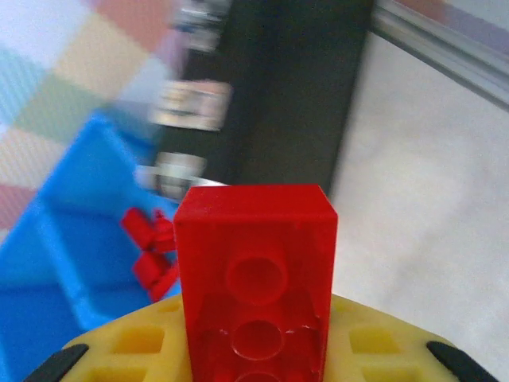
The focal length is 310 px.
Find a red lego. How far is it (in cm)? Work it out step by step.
Position in the image: (257, 244)
Opposite edges: (181, 283), (331, 283)
Size in pixels = 331 − 181 = 150 px
Physical size ≈ 2.9 cm
Distance = focal length × physical size ÷ size in pixels = 310 × 2.9 ÷ 150 = 6.0 cm
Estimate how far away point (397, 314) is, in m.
0.291
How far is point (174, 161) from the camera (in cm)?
17.1
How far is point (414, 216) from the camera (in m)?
0.302
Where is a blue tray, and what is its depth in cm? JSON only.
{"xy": [67, 256], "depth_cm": 36.1}
